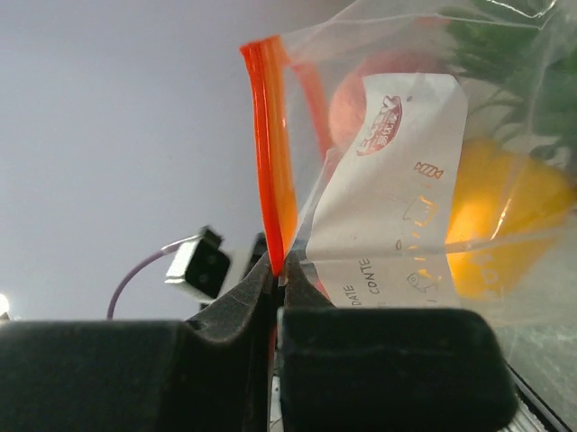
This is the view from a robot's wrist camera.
Given 20 inches, is the point at (149, 241) nearer the camera than that? (Y/N)
N
Less than 13 inches from the camera: is that where the point at (130, 37) is? (Y/N)
N
dist the point at (108, 391) to the point at (149, 241)?
The distance from the point at (108, 391) to the point at (149, 241) is 30.2 inches.
Estimate depth: the point at (108, 391).
Seen from the camera, the point at (108, 391) lies at a depth of 1.2 inches.
The point at (426, 193) is how far from the camera?
From the viewpoint of this photo, the point at (426, 193) is 6.2 inches away.
